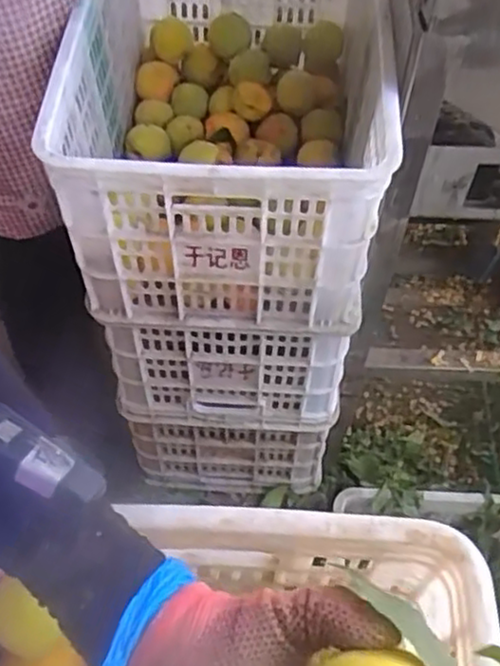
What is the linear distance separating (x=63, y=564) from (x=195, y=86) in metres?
0.830

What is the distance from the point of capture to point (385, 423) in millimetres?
1579

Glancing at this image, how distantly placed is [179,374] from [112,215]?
345mm

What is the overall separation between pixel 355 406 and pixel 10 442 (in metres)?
1.354

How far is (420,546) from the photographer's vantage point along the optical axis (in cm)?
45.3

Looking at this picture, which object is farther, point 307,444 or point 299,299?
point 307,444

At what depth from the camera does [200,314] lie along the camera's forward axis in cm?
86.1

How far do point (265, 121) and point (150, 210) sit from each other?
0.354 meters

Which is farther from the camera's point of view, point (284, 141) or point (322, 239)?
point (284, 141)

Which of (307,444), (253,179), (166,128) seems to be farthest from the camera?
(307,444)

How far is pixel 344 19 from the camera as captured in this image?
999 mm

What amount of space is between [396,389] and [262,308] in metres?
0.877

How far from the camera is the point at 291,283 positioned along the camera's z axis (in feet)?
2.606

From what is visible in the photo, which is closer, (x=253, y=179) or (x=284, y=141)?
(x=253, y=179)

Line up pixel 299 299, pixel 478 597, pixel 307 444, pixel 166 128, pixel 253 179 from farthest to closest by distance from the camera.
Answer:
pixel 307 444 → pixel 166 128 → pixel 299 299 → pixel 253 179 → pixel 478 597

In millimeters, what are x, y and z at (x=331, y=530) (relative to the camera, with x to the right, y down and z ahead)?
(53, 128, 458)

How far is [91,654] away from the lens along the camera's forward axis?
340 mm

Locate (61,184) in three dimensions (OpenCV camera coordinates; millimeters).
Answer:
(-182, -143, 672)

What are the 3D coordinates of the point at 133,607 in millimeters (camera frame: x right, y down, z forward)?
(-57, 133, 340)

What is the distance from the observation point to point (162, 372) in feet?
3.280

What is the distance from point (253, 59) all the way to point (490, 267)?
0.495m

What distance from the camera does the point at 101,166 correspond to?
0.643 meters

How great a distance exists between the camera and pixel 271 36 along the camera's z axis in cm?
105.3
